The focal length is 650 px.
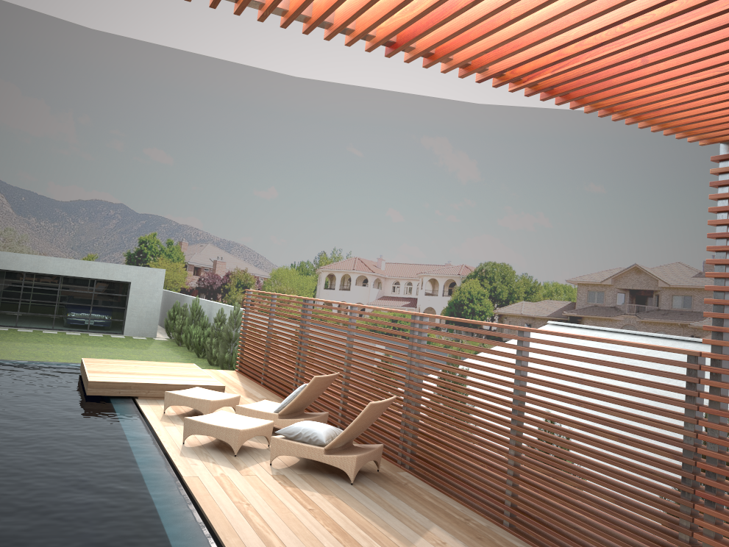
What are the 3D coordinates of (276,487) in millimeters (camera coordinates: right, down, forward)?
(-832, 2003, 6301)

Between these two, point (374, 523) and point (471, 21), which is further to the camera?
point (374, 523)

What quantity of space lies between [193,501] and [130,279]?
1846cm

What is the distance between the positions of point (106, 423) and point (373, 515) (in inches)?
157

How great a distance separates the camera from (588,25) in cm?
271

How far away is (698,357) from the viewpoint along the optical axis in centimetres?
430

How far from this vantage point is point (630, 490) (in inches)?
186

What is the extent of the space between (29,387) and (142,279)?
667 inches

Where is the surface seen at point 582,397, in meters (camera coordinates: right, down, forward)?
(4.21, 2.37, 12.77)

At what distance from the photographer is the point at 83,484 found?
581cm

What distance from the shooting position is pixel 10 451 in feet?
21.5

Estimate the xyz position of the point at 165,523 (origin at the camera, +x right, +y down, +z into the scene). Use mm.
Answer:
(-1523, 1898, 5128)

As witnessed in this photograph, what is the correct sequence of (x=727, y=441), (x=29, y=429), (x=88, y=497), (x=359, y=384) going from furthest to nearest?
(x=359, y=384) → (x=29, y=429) → (x=88, y=497) → (x=727, y=441)

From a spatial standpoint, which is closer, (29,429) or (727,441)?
(727,441)

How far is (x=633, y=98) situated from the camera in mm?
3462

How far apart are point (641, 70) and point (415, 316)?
4767 millimetres

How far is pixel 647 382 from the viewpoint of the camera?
4588 mm

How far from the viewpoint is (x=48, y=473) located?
237 inches

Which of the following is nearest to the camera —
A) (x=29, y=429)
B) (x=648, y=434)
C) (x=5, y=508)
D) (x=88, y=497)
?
(x=648, y=434)

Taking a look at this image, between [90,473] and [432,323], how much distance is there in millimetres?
3659

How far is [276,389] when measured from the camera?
11.6 m

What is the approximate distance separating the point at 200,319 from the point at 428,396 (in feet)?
55.4

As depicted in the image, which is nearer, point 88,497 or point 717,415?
point 717,415
